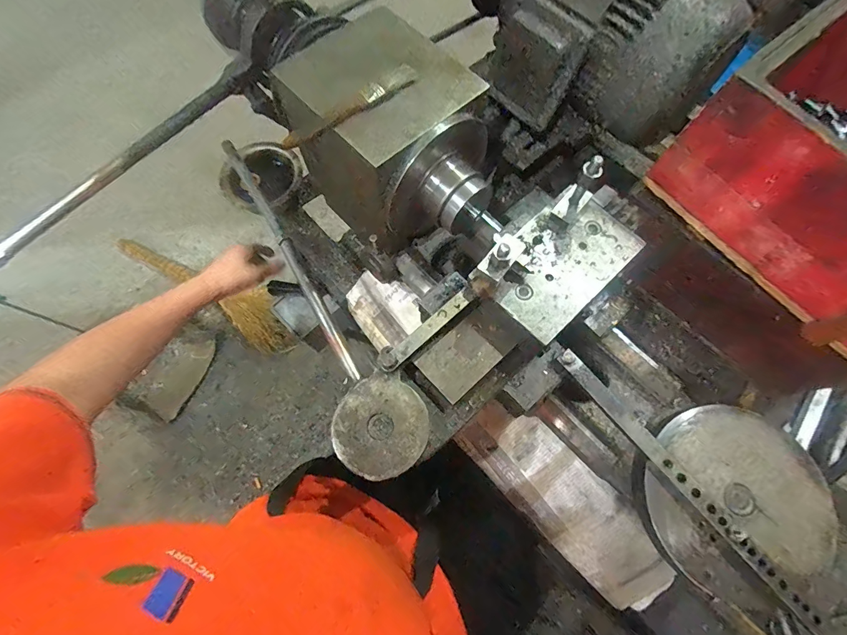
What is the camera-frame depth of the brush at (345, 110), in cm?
38.9
